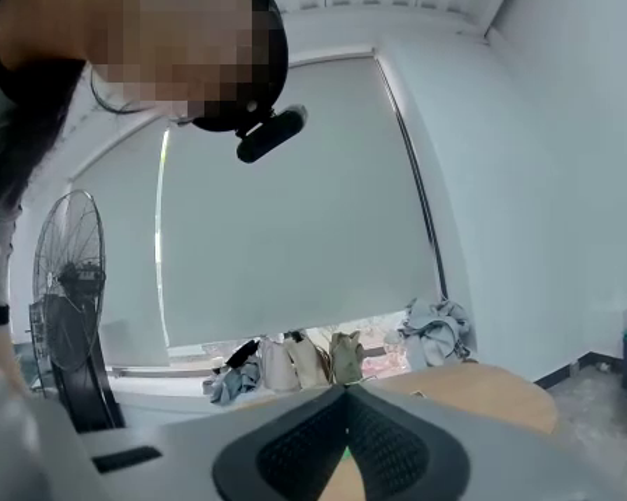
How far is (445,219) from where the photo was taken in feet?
3.199

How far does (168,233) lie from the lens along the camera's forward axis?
1382 mm

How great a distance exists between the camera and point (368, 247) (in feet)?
3.828

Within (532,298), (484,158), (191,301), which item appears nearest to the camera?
(532,298)

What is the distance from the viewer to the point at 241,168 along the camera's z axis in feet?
4.518

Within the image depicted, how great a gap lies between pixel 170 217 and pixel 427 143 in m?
1.709

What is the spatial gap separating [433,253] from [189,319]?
1.568 meters

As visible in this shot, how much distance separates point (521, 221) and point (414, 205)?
2.025ft

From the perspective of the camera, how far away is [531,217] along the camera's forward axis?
80.7 cm

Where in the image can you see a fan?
(72, 308)

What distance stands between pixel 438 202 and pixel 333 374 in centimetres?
104.4

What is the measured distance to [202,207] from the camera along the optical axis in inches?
53.93

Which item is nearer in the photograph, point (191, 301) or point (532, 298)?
point (532, 298)

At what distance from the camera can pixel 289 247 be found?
1.232m

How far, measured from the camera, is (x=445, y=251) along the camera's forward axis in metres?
1.017

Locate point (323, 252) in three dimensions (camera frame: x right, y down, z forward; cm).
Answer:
(5.8, 1.1, 119.7)

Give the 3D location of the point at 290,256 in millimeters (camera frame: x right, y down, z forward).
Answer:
(-133, 35, 1220)

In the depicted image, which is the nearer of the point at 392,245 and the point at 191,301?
the point at 392,245
